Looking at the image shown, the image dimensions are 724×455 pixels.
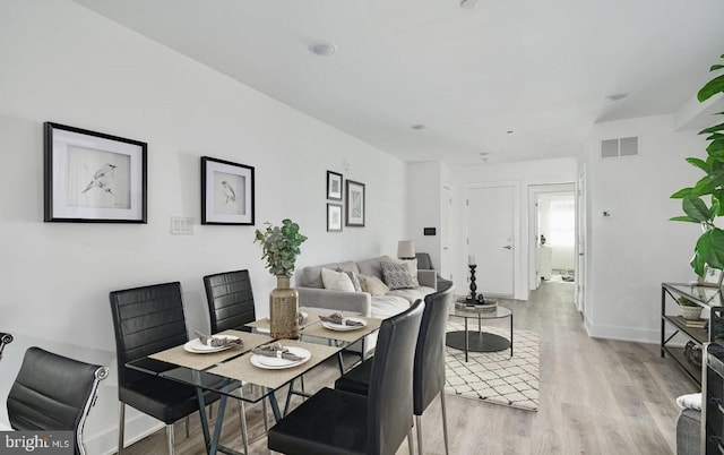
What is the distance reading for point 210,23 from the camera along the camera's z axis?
2104 millimetres

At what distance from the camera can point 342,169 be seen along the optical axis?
4.49 meters

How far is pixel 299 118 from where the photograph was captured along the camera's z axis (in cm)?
369

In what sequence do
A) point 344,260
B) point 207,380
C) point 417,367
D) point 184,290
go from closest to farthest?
point 207,380 → point 417,367 → point 184,290 → point 344,260

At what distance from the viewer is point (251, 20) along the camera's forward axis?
2.08 meters

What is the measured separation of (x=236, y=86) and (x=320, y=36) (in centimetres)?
99

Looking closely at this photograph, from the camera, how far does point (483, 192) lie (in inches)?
277

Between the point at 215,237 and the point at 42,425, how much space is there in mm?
1781

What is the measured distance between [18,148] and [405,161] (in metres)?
5.31

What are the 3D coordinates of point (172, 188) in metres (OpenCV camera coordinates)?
(-1.24, -0.26, 2.43)

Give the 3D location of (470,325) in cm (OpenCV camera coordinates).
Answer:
(137, 124, 470)

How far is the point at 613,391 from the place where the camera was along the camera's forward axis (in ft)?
9.50

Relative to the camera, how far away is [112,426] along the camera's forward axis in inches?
81.7

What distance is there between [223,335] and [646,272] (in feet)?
14.5

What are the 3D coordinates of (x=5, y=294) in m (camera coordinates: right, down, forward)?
(-1.61, 0.30, 1.67)

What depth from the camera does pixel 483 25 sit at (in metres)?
2.14

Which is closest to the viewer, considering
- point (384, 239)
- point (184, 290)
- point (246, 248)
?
point (184, 290)

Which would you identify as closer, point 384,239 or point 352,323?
point 352,323

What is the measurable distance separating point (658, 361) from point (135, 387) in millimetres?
4323

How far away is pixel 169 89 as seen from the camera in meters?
2.40

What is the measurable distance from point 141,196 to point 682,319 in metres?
4.56

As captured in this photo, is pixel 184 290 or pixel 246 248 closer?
pixel 184 290

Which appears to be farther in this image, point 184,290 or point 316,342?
point 184,290
